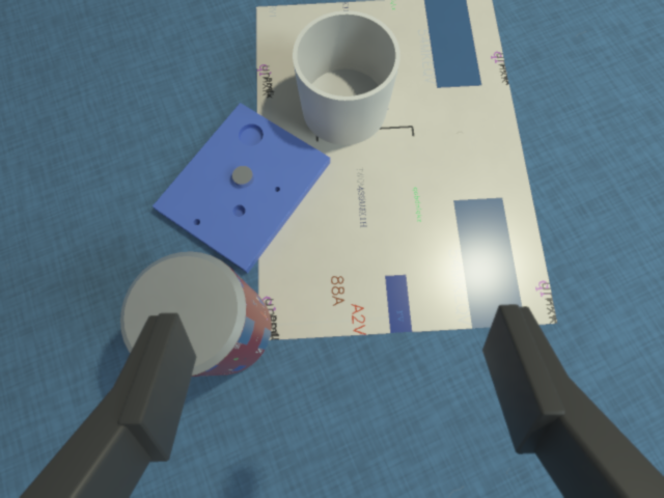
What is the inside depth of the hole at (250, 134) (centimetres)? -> 0.6
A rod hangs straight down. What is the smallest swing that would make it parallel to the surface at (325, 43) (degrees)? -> 2
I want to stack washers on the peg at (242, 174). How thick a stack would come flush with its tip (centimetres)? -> 0.7
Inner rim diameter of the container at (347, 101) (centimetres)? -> 7.9
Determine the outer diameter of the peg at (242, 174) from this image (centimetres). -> 1.8
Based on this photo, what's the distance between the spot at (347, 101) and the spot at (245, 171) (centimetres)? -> 10.9
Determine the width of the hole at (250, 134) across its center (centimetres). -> 2.3
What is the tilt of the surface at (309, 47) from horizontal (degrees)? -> 88
